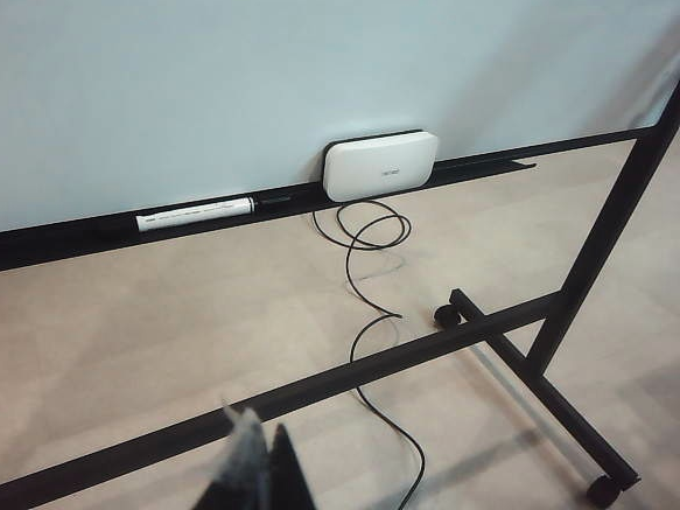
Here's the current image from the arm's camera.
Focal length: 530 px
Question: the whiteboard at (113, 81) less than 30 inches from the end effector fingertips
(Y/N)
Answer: Y.

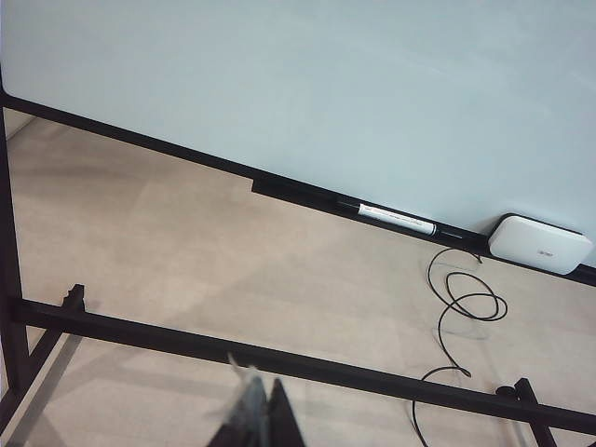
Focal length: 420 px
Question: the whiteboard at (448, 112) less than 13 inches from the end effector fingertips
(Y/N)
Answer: N.

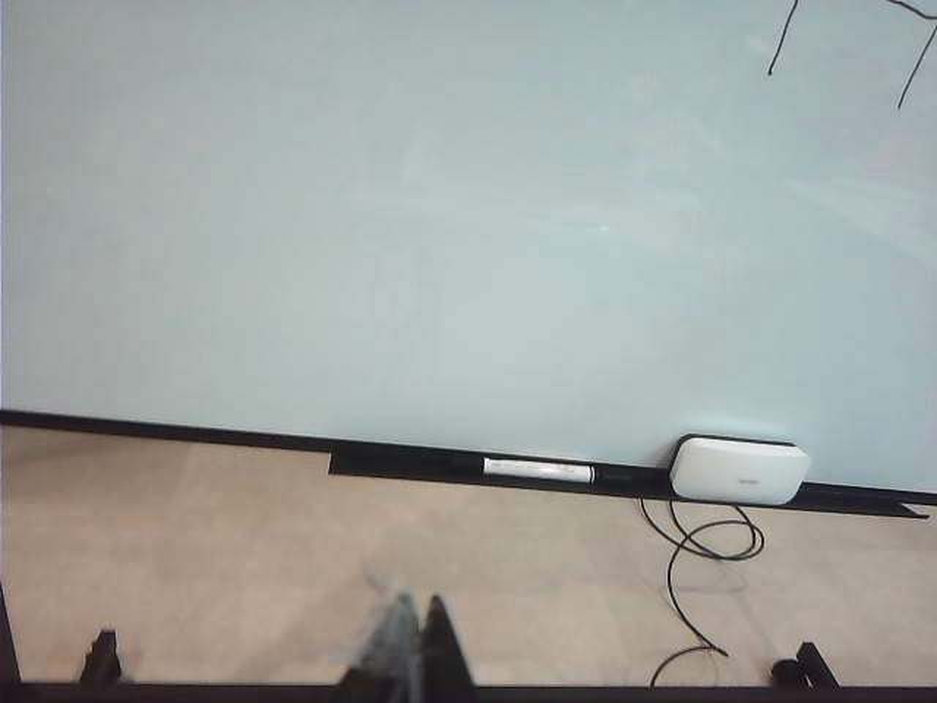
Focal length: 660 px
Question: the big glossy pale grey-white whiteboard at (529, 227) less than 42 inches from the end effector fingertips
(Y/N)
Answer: Y.

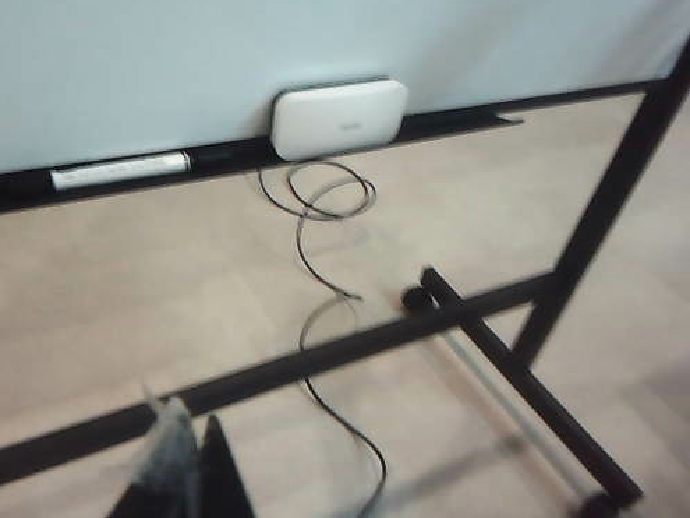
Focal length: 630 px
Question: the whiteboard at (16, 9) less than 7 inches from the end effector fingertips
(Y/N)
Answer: N.

